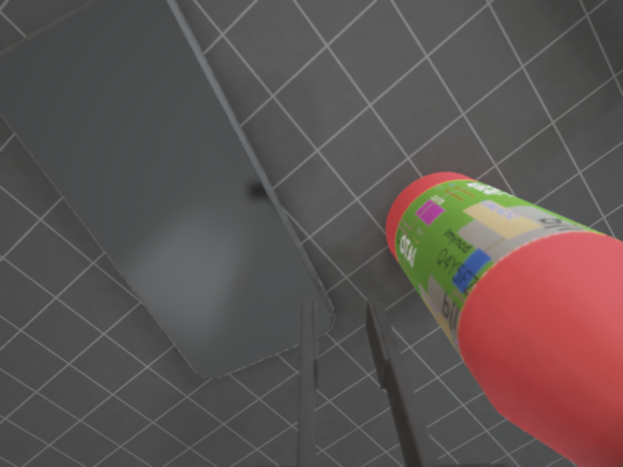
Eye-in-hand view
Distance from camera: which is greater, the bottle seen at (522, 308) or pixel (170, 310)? Pixel (170, 310).
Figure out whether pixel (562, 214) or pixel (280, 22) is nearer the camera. Pixel (280, 22).
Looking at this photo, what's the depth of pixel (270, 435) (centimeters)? 19.0 centimetres.
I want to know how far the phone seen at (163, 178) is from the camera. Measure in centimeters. 13.0 centimetres.
